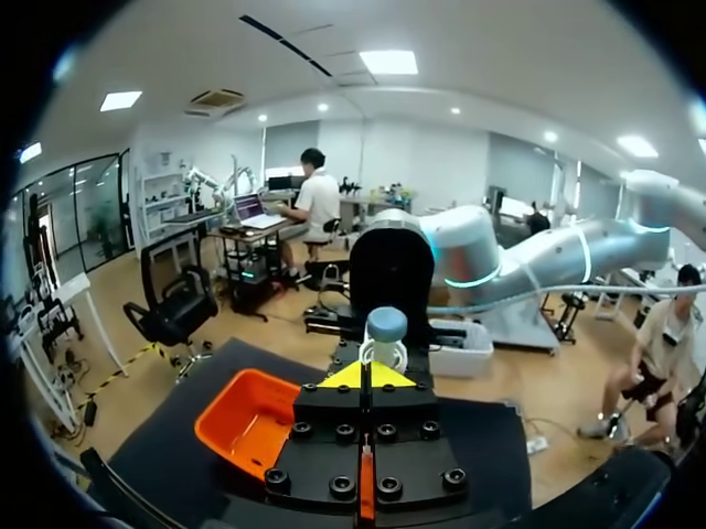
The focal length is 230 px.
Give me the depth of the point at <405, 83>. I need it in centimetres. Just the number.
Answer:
245.9
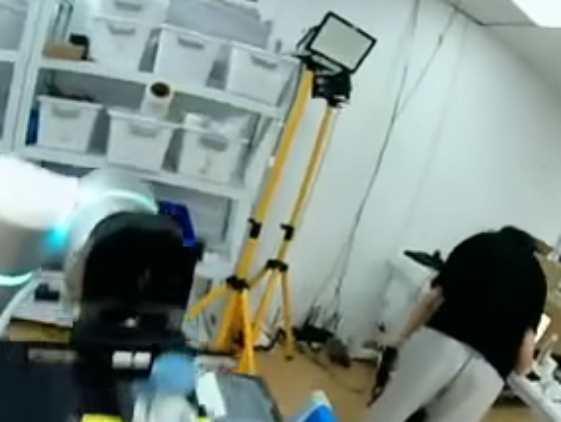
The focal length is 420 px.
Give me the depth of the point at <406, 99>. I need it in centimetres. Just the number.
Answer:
265.5
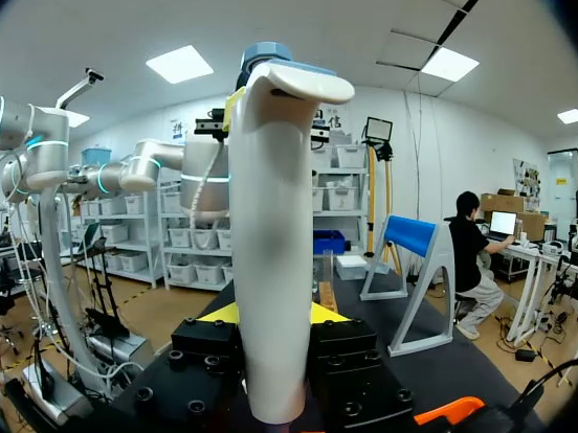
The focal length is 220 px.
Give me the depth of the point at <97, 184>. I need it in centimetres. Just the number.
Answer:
63.6
